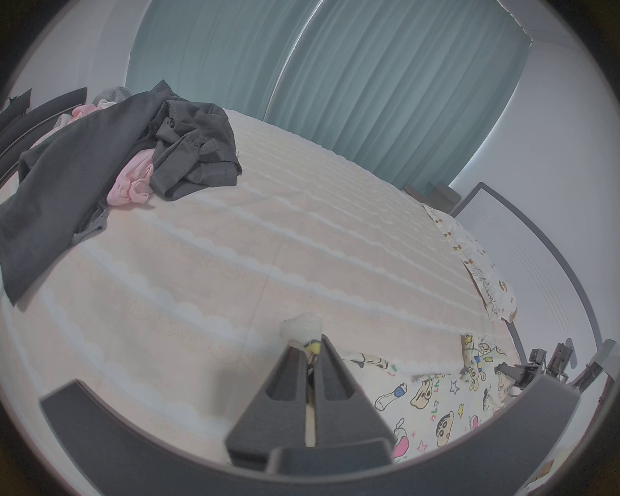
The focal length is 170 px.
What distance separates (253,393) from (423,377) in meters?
0.194

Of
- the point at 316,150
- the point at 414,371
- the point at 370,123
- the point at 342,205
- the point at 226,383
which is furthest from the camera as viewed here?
the point at 370,123

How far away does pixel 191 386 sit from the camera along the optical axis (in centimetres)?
8.5

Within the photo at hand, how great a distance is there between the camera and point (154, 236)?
14.7 centimetres

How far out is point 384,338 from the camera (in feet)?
0.608

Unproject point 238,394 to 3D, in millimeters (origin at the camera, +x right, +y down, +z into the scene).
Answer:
(-54, 111, 96)

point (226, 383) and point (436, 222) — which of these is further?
point (436, 222)

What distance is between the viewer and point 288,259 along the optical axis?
0.211m

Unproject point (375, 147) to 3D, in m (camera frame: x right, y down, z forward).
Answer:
(0.505, -0.770, 1.126)

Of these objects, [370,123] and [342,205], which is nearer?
[342,205]

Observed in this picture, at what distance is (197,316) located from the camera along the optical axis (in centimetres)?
12.3

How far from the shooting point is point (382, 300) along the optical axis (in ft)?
0.762

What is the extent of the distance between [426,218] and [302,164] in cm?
73.4

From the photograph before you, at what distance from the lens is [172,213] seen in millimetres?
179

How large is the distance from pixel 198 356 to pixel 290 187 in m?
0.331

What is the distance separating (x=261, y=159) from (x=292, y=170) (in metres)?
0.087

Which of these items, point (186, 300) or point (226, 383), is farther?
point (186, 300)

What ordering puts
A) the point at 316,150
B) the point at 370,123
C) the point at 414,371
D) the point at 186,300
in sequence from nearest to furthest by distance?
the point at 186,300, the point at 414,371, the point at 316,150, the point at 370,123

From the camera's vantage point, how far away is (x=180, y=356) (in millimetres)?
95

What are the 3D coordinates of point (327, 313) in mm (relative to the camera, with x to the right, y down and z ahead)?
(19, 73, 181)

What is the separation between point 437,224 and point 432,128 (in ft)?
2.862

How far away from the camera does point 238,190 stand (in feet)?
0.875

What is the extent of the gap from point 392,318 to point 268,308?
17.3 cm
